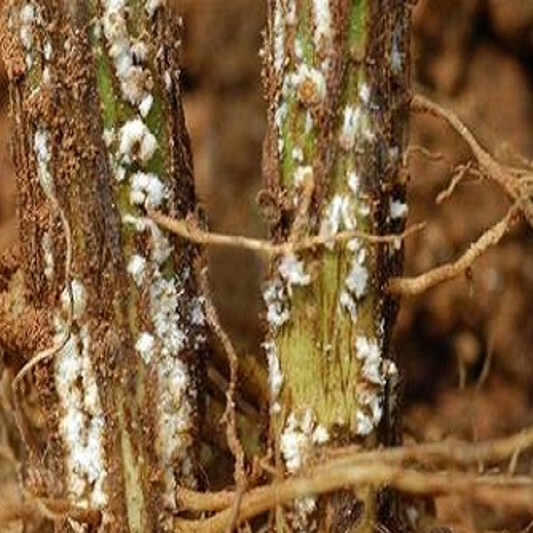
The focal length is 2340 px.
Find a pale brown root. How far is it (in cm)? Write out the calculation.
Position in the image: (273, 246)
Edges: (152, 221), (417, 230)
Size in pixels = sqrt((417 - 152)^2 + (230 - 221)^2) = 265 px
Physical size: about 2.2 cm
Depth = focal length * physical size / size in pixels = 2340 * 2.2 / 265 = 19.4 cm
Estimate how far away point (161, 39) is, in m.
0.20
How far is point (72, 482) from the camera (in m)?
0.20
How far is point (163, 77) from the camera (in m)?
0.20
